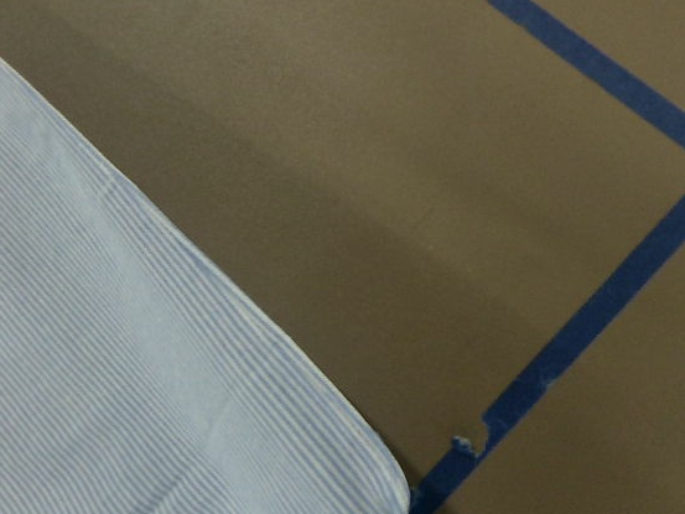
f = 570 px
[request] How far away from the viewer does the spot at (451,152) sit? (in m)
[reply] 0.207 m
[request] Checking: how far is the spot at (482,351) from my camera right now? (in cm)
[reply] 19.8 cm
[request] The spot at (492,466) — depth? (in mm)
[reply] 193 mm
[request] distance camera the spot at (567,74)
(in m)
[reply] 0.201 m
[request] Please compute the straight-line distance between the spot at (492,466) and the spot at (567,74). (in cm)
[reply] 13.9 cm
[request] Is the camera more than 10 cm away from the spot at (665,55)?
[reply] Yes
